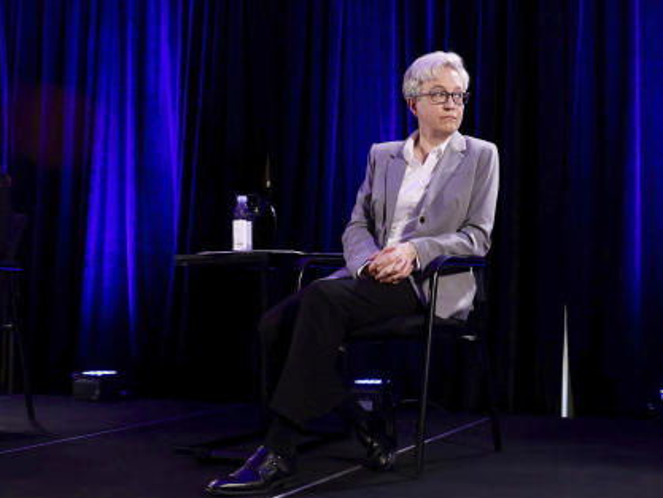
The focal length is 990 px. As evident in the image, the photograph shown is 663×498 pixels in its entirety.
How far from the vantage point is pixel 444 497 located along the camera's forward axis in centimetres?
224

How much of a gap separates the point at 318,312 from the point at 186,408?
2.15m

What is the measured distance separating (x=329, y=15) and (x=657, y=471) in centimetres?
295

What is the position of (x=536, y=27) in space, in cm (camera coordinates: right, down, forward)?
(90, -97, 423)

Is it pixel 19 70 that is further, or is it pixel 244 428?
pixel 19 70

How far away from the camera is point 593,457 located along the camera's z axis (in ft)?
9.22

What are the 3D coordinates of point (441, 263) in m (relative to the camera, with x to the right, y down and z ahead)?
(0.28, 0.04, 2.48)

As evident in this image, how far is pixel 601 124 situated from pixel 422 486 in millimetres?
2236

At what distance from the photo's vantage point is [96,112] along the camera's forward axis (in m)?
5.32

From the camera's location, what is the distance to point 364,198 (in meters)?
3.00

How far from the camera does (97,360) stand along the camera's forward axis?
5.19 m

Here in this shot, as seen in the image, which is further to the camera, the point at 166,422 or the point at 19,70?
the point at 19,70

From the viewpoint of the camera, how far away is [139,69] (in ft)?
17.4

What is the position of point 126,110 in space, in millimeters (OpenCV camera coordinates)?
(-1032, -711, 5277)

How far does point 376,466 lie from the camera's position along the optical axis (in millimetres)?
2616

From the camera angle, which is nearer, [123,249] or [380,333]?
[380,333]

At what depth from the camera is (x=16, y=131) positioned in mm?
5516

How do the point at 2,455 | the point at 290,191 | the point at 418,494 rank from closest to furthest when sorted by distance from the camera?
the point at 418,494 → the point at 2,455 → the point at 290,191

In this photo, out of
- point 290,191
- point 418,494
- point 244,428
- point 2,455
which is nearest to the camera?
point 418,494

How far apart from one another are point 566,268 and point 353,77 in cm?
138

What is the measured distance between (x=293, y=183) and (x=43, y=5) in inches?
73.7

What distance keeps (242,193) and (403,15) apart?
1.15 metres

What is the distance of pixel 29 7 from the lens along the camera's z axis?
5.60 meters
